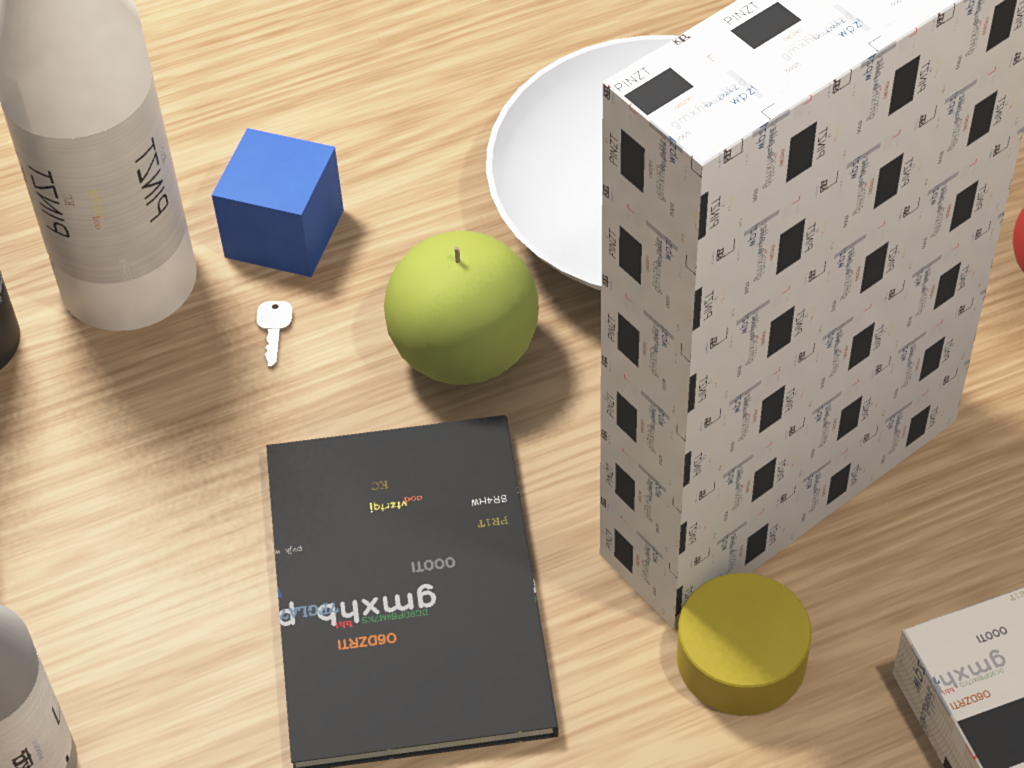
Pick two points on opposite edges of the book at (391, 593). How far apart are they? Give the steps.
Real size ≈ 12.4 cm
Endpoints: (279, 608), (533, 576)
Size in pixels = √((533 - 279)² + (608 - 576)²) = 256 px
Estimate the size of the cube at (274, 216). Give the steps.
Real size ≈ 7.2 cm
Endpoints: (263, 266), (292, 138)
Size in pixels = √((292 - 263)² + (266 - 138)²) = 131 px
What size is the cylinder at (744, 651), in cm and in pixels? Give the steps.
Real size ≈ 6.7 cm
Endpoints: (744, 573), (744, 714)
Size in pixels = 714 - 573 = 141 px
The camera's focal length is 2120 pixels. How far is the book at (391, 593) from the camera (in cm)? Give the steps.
Depth = focal length × real size / size in pixels = 2120 × 12.4 / 256 = 102.7 cm
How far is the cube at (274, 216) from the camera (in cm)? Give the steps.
Depth = focal length × real size / size in pixels = 2120 × 7.2 / 131 = 116.5 cm
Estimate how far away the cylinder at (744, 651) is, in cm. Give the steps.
Depth = focal length × real size / size in pixels = 2120 × 6.7 / 141 = 100.7 cm
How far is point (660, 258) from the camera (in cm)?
83.3
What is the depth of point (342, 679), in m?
1.006
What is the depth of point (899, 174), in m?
0.876
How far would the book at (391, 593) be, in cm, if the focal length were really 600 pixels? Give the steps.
Depth = focal length × real size / size in pixels = 600 × 12.4 / 256 = 29.1 cm
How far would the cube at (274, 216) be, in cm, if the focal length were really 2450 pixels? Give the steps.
Depth = focal length × real size / size in pixels = 2450 × 7.2 / 131 = 134.7 cm
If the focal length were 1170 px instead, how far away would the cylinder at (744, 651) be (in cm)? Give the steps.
Depth = focal length × real size / size in pixels = 1170 × 6.7 / 141 = 55.6 cm
